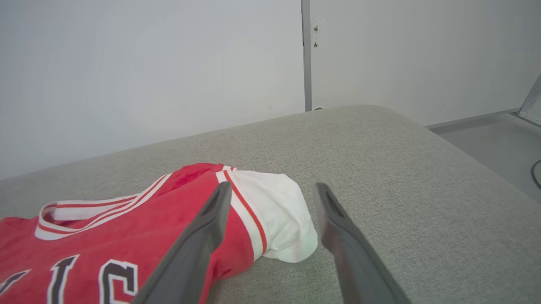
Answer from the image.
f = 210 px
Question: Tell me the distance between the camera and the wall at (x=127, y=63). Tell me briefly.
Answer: About 45.1 cm from the camera.

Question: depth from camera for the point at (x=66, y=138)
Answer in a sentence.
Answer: The camera is 51.0 cm from the point at (x=66, y=138).

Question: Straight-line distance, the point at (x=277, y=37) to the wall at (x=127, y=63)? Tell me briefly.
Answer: About 34.1 cm, straight-line.

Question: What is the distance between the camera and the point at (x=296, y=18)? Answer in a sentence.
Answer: Its depth is about 47.1 cm.

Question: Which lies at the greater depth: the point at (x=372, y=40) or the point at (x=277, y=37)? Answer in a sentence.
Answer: The point at (x=372, y=40), it's more distant.

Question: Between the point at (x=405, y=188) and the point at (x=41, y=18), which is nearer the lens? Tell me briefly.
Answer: Going with the point at (x=405, y=188).

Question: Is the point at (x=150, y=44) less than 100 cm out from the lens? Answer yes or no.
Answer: yes

